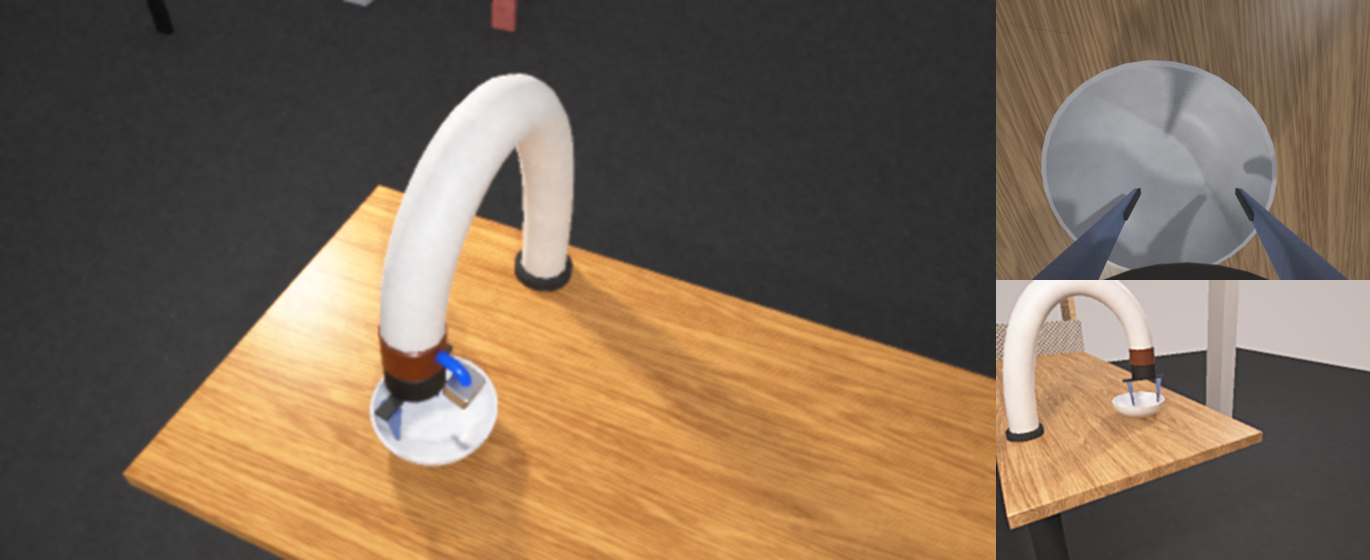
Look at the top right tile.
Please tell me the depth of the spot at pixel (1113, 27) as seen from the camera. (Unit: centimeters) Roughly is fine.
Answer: 12 centimeters.
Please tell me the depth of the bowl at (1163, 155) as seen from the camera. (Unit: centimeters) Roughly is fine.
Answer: 14 centimeters.
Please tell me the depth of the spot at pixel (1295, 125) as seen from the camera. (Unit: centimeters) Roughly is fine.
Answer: 14 centimeters.
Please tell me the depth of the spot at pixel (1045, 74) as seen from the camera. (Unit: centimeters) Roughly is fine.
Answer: 13 centimeters.
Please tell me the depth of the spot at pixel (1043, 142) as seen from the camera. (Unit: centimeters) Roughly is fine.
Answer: 14 centimeters.
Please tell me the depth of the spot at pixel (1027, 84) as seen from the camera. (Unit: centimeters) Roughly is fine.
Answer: 13 centimeters.
